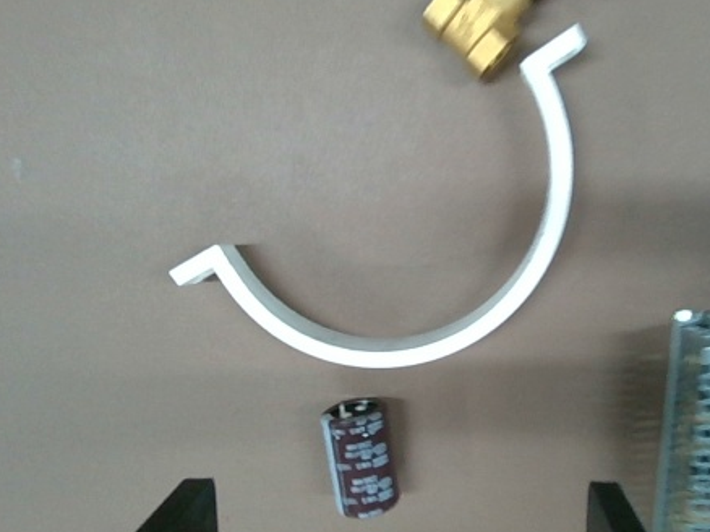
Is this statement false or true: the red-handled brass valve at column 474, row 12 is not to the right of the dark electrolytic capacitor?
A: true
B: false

B

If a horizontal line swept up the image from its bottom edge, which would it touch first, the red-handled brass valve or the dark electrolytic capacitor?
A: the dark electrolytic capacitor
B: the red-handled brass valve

A

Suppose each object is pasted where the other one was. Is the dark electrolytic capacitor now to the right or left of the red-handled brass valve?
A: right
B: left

A

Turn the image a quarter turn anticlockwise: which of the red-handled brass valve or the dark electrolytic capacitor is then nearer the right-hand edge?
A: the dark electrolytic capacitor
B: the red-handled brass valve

A

